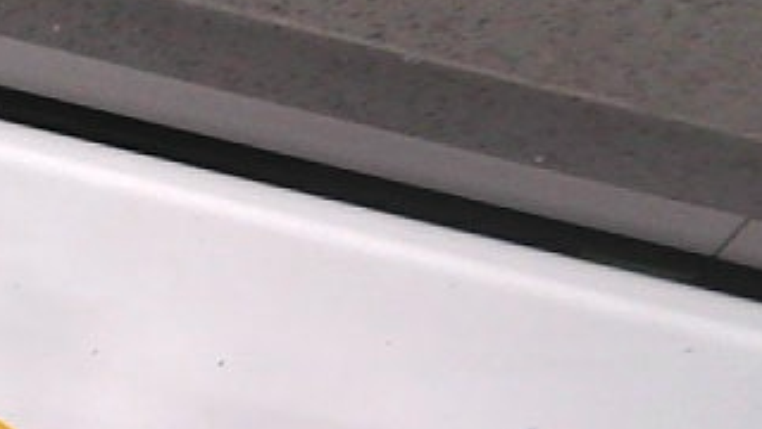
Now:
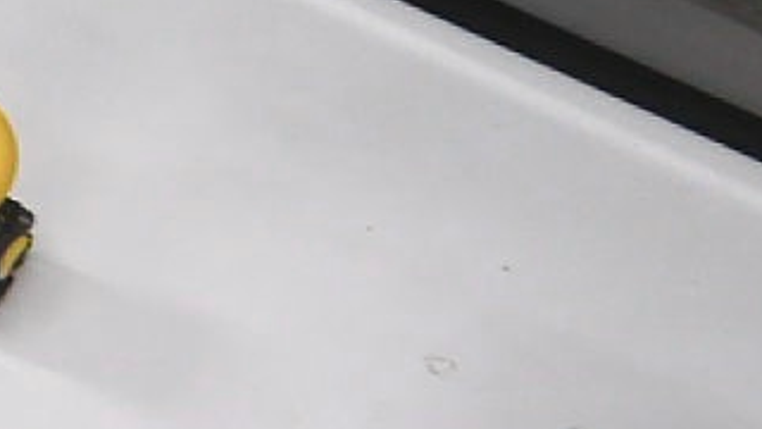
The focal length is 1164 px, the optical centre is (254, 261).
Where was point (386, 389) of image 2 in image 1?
out of view
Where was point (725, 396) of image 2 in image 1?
out of view
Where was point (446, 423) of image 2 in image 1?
out of view
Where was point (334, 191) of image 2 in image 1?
[59, 326]
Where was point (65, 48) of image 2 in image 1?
out of view
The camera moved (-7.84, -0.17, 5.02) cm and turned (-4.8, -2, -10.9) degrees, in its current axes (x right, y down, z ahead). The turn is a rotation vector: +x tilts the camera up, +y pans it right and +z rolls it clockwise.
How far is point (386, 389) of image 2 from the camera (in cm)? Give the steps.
In image 1: out of view, so can't triangulate
Estimated depth ≈ 33.7 cm
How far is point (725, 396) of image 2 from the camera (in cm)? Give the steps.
In image 1: out of view, so can't triangulate
Estimated depth ≈ 35.6 cm
